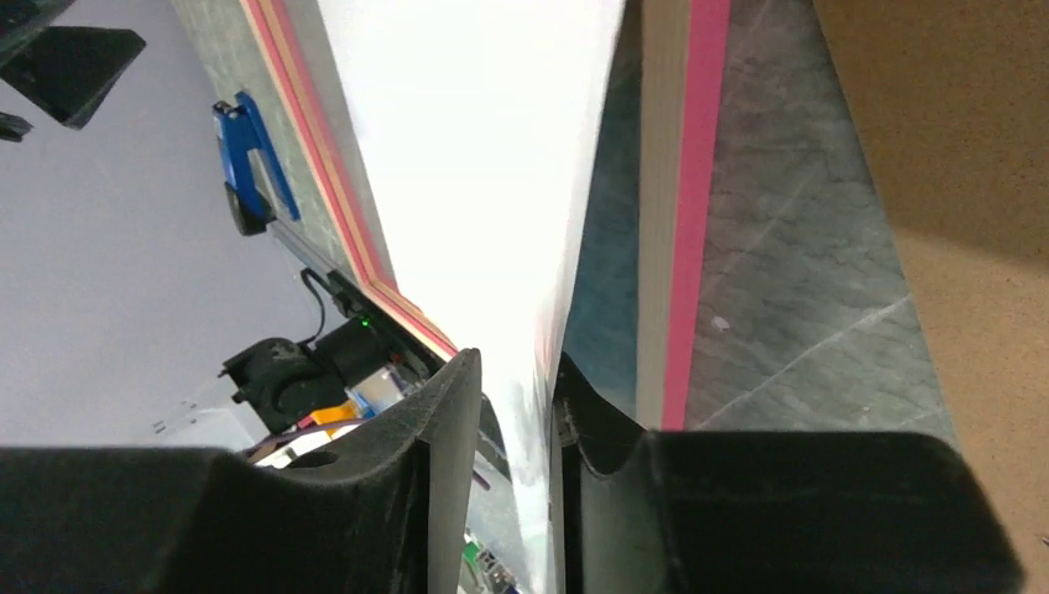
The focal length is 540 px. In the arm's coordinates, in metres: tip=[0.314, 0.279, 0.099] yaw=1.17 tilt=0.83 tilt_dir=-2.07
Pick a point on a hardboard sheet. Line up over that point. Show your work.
Hardboard sheet: at (941, 61)
Where the gripper would land: (676, 244)
Gap right in the picture ~ 0.045 m
Gap up in the picture ~ 0.073 m
Picture right, in the arm's axes = (cos(yaw), sin(yaw)) = (cos(1.17), sin(1.17)) = (0.390, 0.921)
Picture up, in the arm's axes = (-sin(yaw), cos(yaw)) = (-0.921, 0.390)
Move = gap right * picture right + gap up * picture up = 0.045 * (0.390, 0.921) + 0.073 * (-0.921, 0.390) = (-0.050, 0.070) m
Goal = tip + move = (0.314, 0.279) + (-0.050, 0.070) = (0.264, 0.349) m
Length of the move = sqrt((-0.050)**2 + 0.070**2) = 0.086 m
Lined up to begin with (within 0.02 m)? 0.086 >= 0.02, so no
